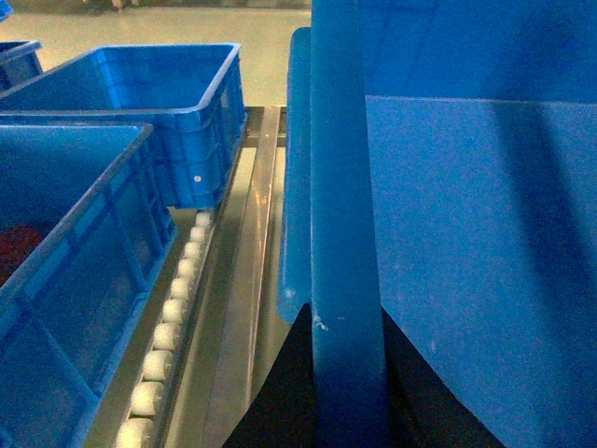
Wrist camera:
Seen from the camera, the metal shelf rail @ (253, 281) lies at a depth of 44.3 cm.
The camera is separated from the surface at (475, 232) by 26.9 cm.
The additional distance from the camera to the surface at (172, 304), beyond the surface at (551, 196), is 16.1 cm.
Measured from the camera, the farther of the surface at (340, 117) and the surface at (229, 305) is the surface at (229, 305).
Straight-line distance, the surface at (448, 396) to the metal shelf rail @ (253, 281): 38.7 cm.
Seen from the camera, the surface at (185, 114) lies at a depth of 48.9 cm.
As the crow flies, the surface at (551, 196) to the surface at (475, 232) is 7.0 cm.
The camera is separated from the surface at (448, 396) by 6.7 cm.
